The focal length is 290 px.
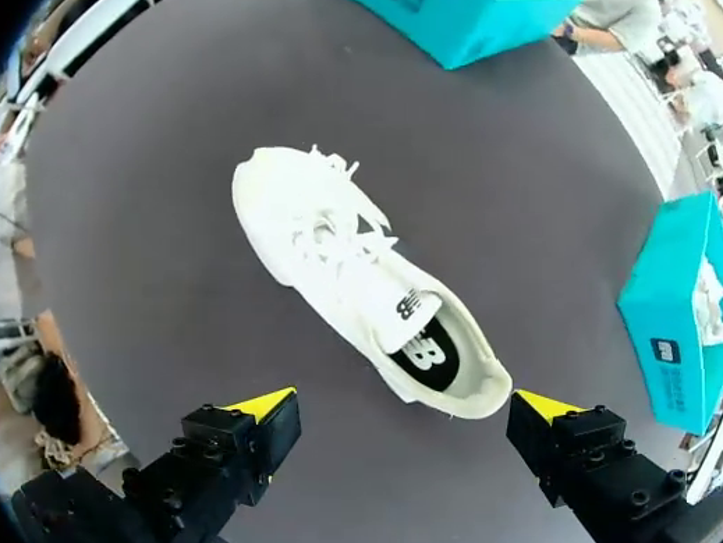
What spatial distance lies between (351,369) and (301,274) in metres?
0.121

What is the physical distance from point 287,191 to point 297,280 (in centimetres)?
6.8

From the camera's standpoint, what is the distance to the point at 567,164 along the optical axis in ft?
1.060

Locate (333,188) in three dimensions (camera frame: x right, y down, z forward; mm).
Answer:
(-22, -63, 216)

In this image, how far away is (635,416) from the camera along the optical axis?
30.8cm

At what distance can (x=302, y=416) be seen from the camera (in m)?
0.268

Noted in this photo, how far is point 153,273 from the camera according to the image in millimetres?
265

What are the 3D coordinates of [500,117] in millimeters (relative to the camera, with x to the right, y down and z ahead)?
(174, -208, 317)

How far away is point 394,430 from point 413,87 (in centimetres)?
39.9

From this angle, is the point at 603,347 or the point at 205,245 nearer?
the point at 205,245

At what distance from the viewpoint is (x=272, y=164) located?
0.223 m

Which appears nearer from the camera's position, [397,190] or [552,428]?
[552,428]

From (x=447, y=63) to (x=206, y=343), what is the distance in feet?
1.432

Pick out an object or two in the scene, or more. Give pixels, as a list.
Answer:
- insole (420,341)

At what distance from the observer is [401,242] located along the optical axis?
0.955 feet

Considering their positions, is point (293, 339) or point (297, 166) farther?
point (293, 339)

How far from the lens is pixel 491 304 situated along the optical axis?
295 mm

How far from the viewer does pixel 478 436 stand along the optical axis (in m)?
0.282
